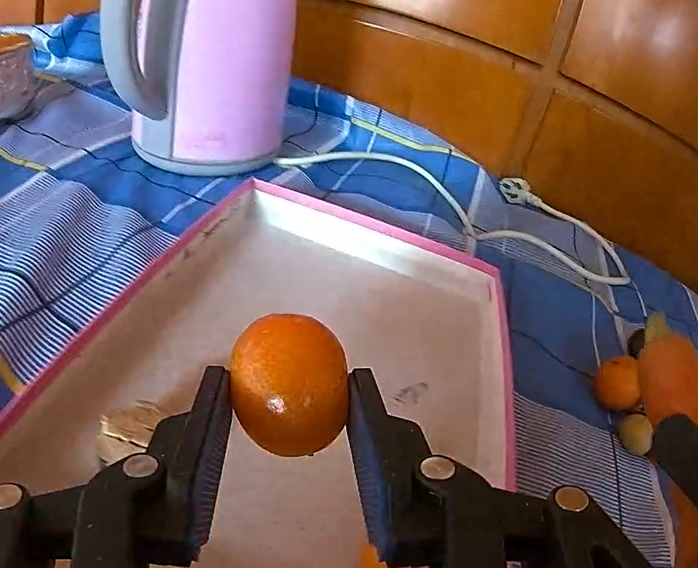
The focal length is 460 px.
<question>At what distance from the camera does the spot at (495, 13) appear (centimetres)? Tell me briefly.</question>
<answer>The z-distance from the camera to the spot at (495, 13) is 41.7 centimetres.</answer>
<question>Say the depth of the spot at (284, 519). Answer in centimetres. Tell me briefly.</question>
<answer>The spot at (284, 519) appears at a camera distance of 15.9 centimetres.</answer>
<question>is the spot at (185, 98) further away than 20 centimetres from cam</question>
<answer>Yes</answer>
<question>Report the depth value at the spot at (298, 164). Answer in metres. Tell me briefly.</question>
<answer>The estimated depth of the spot at (298, 164) from the camera is 0.411 metres.</answer>
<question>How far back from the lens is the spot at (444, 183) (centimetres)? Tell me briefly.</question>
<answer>Relative to the camera, the spot at (444, 183) sits at a depth of 47.6 centimetres.</answer>
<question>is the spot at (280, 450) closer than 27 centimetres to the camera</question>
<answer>Yes</answer>
